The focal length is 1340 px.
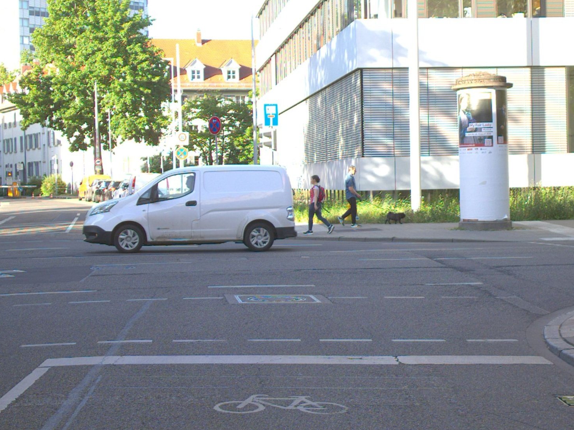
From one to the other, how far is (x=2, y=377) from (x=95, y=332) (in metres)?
2.90

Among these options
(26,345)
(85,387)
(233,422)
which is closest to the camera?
(233,422)

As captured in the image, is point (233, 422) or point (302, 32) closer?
point (233, 422)

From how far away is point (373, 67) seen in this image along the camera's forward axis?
1855 inches

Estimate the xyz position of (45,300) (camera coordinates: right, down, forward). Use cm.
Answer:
(-309, 108, 1729)

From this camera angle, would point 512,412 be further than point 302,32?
No

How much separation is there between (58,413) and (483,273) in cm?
1262

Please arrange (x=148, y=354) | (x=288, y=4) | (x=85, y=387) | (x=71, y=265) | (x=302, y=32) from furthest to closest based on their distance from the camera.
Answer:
(x=288, y=4) > (x=302, y=32) > (x=71, y=265) > (x=148, y=354) > (x=85, y=387)

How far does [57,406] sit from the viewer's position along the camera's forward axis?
30.2 ft

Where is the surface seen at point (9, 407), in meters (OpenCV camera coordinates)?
(-1.88, 1.30, 9.19)

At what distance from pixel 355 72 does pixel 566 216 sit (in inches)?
502

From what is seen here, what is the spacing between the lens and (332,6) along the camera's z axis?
193 feet

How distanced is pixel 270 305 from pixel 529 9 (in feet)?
126

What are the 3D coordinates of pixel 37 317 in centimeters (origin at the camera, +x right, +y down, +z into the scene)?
(-283, 115, 1529)

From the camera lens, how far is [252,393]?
9741 mm

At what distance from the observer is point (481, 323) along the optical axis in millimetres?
14397

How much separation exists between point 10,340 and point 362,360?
150 inches

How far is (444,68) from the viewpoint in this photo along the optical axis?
155 ft

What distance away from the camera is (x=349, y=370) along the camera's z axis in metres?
11.0

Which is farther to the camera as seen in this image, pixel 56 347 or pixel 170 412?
pixel 56 347

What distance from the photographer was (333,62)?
187ft

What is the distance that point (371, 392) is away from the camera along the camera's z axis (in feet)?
32.4

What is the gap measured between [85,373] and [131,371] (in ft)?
1.20
